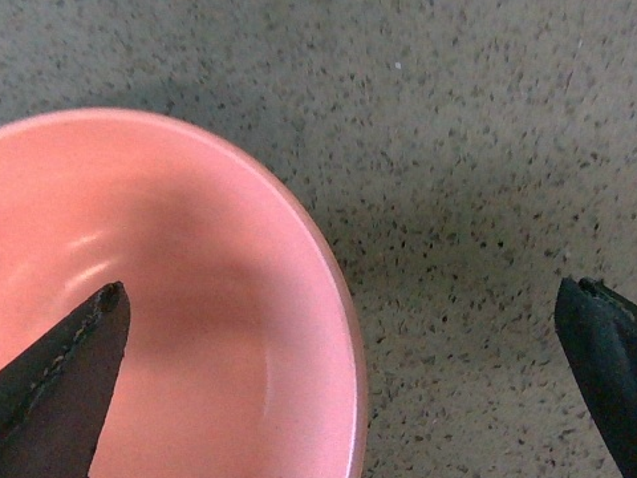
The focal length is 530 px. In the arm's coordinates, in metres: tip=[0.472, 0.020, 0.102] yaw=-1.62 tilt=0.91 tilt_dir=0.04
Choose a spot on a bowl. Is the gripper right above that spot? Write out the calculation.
Bowl: at (239, 391)
Spot straight below the gripper: (326, 303)
Gap right in the picture ≈ -0.029 m
Gap up in the picture ≈ -0.018 m
Picture right, in the arm's axes = (cos(yaw), sin(yaw)) = (cos(-1.62), sin(-1.62)) = (-0.049, -0.999)
Picture up, in the arm's axes = (-sin(yaw), cos(yaw)) = (0.999, -0.049)
Move = gap right × picture right + gap up × picture up = -0.029 × (-0.049, -0.999) + (-0.018) × (0.999, -0.049) = (-0.017, 0.030) m
New position = tip + move = (0.472, 0.020) + (-0.017, 0.030) = (0.455, 0.050) m
Distance to move = √((-0.017)² + 0.030²) = 0.034 m
Lined up (within 0.02 m)? 0.034 ≥ 0.02, so no
